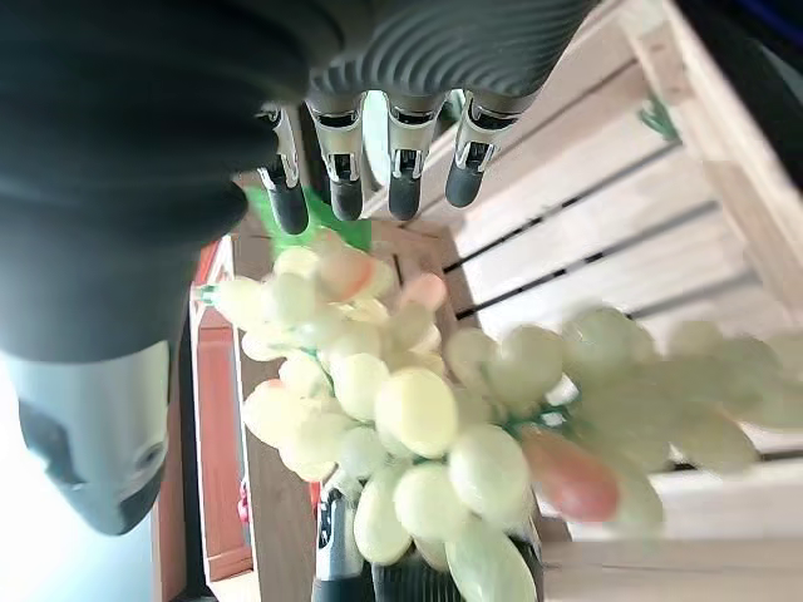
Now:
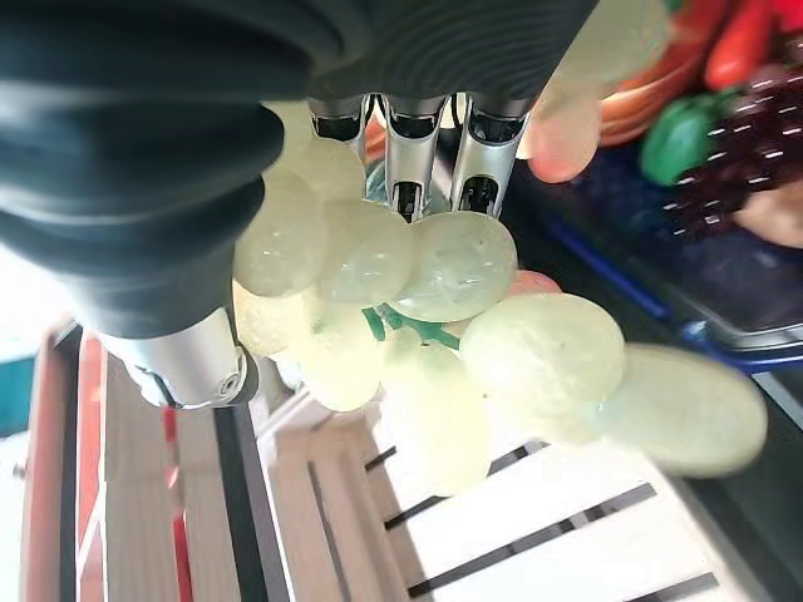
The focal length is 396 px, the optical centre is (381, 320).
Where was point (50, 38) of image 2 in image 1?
on the gripper
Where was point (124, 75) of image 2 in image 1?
on the gripper
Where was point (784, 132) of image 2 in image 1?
out of view
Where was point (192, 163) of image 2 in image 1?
on the gripper
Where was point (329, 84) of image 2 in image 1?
on the gripper
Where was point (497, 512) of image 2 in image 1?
[573, 310]
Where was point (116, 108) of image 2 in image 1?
on the gripper
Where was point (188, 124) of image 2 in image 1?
on the gripper
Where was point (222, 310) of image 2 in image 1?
on the gripper
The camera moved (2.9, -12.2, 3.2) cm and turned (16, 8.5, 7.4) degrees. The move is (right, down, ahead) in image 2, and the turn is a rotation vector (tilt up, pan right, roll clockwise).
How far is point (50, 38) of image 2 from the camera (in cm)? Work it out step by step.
In image 1: it moves with the camera, so can't triangulate
Depth by eye: about 3.6 cm
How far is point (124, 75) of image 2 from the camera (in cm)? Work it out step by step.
In image 1: it moves with the camera, so can't triangulate
Depth by eye: about 4.2 cm
